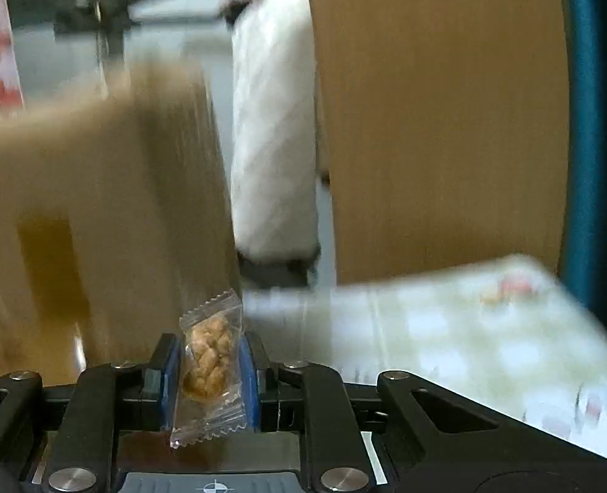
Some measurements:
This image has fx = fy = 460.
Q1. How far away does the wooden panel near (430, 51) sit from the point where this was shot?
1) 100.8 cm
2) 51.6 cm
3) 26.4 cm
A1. 2

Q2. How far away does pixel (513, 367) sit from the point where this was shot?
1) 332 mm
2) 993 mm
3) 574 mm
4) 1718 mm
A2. 1

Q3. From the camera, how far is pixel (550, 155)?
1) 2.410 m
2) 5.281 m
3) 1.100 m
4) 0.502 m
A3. 4

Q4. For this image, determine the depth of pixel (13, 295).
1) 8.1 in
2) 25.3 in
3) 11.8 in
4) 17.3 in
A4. 1

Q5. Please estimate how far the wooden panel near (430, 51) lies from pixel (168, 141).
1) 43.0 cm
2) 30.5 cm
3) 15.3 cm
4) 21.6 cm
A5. 1

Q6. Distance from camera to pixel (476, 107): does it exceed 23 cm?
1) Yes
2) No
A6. 1

